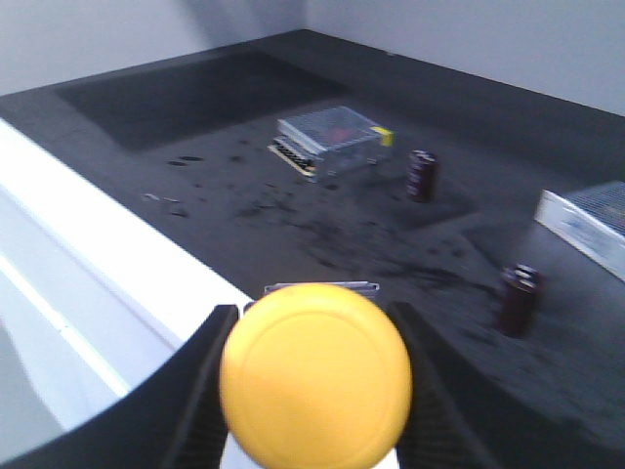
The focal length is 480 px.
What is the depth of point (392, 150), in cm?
65.0
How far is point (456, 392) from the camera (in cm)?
7.8
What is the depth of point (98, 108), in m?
0.70
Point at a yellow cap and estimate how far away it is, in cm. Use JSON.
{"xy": [315, 381], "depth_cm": 9.1}
